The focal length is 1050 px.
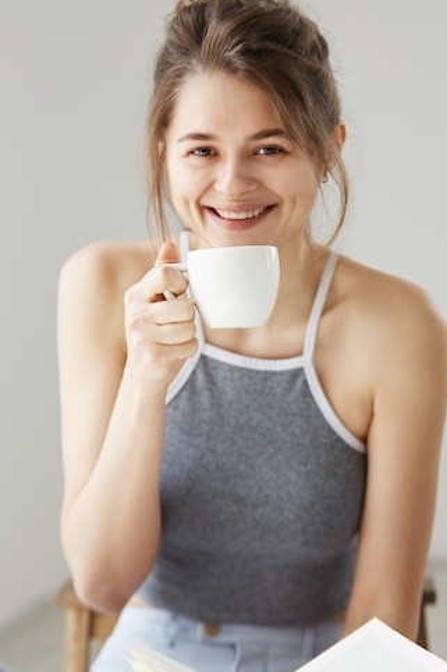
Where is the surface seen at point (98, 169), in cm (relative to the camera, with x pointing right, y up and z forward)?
(-36, 48, 304)

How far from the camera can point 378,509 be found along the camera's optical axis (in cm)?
141

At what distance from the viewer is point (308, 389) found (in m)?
1.47

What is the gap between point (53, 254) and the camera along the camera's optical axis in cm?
295

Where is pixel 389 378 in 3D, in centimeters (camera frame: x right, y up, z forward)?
(23, -6, 145)

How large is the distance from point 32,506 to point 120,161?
40.2 inches

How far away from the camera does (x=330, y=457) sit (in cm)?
146

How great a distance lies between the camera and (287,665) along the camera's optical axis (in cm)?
144

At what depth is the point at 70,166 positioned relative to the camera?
9.75ft

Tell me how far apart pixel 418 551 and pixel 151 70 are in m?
0.76

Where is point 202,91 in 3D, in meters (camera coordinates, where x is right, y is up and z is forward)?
(-0.03, 0.31, 1.32)

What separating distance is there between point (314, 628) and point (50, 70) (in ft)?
6.23

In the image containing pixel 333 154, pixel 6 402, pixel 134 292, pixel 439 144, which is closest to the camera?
pixel 134 292

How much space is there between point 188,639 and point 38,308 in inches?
62.4

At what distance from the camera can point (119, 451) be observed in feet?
4.49

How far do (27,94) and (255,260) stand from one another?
1901 millimetres

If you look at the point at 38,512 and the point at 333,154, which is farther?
the point at 38,512

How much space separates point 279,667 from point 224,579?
14 cm

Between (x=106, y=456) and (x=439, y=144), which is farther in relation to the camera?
(x=439, y=144)

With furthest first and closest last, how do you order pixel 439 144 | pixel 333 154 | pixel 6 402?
pixel 439 144 → pixel 6 402 → pixel 333 154

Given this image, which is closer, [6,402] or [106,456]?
[106,456]

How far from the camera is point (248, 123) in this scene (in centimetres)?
131

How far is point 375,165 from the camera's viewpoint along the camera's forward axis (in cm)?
336
